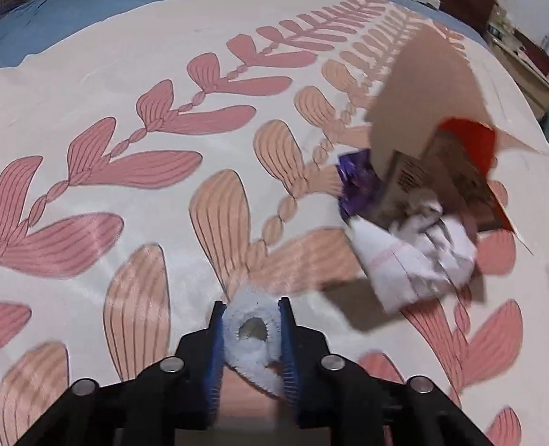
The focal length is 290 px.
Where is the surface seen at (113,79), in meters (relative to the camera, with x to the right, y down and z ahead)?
(-0.151, -0.143, 0.226)

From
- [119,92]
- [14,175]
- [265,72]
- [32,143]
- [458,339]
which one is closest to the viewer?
[458,339]

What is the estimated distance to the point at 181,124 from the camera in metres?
0.194

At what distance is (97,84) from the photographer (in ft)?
0.719

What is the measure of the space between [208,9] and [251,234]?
44.0 cm

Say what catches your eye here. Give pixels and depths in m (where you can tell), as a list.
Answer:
- small white fluffy scrap (251, 333): 0.108 m
- leaf-patterned bedspread (71, 166): 0.150 m
- red packet (473, 142)
- purple wrapper (357, 177): 0.165 m

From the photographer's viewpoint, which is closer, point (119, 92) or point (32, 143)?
point (32, 143)

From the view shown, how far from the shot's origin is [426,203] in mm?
117

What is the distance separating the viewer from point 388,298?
0.336 ft

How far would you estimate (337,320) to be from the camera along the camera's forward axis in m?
0.112

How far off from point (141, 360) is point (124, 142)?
14.3 cm

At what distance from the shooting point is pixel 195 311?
113 millimetres

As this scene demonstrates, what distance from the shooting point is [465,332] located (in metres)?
0.112

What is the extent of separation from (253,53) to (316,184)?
0.653 ft

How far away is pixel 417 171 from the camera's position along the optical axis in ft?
0.403

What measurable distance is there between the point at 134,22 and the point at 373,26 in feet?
1.428

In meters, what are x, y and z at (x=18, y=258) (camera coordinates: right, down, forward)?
(-0.126, 0.015, 0.102)

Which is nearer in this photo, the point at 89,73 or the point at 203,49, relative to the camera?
the point at 89,73
